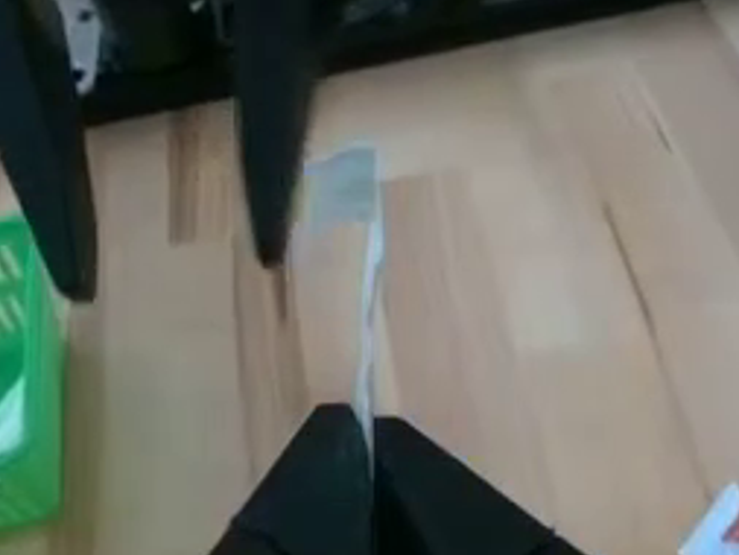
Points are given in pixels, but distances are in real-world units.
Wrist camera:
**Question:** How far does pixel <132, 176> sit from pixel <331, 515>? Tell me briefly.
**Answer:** I get 0.389m.

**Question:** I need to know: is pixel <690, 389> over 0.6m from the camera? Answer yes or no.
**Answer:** no

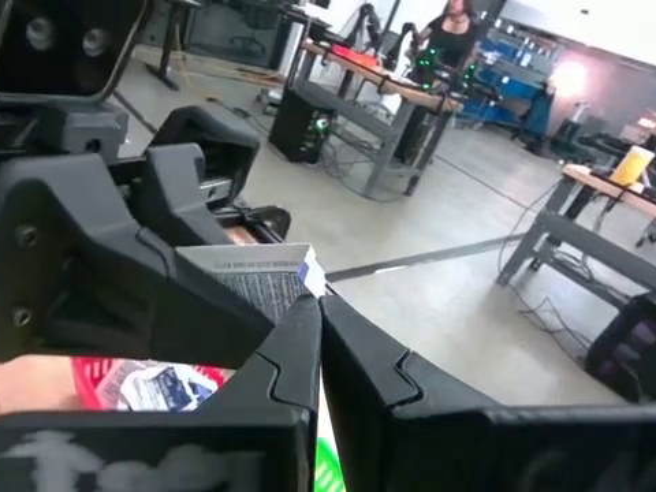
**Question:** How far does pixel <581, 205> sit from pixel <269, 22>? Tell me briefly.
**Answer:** I get 4.099m.

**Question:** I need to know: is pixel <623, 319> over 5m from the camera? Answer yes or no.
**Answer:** no

